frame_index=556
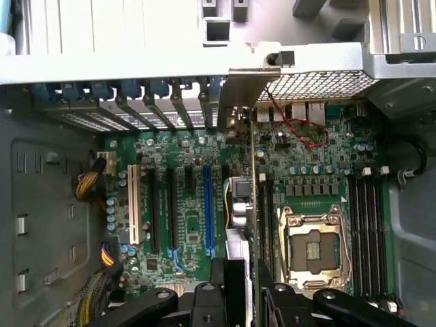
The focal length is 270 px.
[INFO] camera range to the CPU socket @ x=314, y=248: 30 cm
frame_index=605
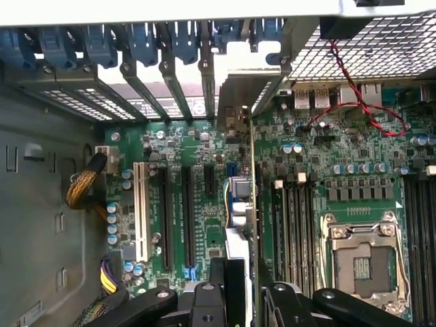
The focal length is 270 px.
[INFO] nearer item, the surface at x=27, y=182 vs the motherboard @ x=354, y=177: the surface at x=27, y=182
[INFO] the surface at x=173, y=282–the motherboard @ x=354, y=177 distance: 19 cm
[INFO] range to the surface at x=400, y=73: 21 cm
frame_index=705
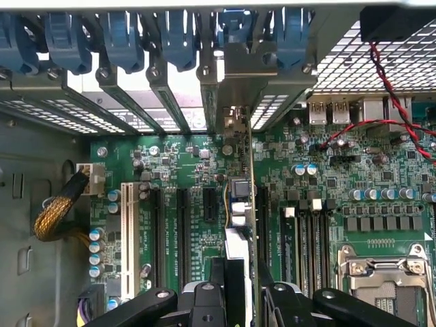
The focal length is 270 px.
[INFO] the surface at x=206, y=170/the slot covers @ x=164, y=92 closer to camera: the slot covers @ x=164, y=92
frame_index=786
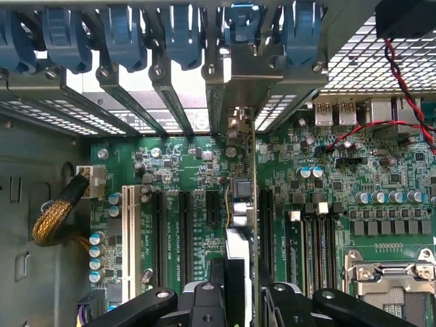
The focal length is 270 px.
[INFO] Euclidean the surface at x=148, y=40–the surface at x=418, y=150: 22 cm
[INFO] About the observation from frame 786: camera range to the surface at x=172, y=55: 9 cm
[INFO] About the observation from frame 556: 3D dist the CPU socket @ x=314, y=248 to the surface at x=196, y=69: 24 cm
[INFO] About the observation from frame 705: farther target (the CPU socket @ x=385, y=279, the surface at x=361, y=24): the CPU socket @ x=385, y=279
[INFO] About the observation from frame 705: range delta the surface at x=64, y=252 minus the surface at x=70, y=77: 8 cm
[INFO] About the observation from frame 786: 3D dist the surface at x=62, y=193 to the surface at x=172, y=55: 10 cm
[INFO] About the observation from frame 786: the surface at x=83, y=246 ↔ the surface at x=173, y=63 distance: 17 cm
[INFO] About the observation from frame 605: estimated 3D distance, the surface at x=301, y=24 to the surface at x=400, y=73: 13 cm
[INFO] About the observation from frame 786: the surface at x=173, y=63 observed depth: 10 cm
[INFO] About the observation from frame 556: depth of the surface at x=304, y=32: 32 cm
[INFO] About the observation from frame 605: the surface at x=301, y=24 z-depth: 13 cm
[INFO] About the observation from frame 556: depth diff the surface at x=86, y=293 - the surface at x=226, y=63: 7 cm
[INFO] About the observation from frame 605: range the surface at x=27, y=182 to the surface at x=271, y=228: 19 cm
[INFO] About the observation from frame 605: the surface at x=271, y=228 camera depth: 24 cm
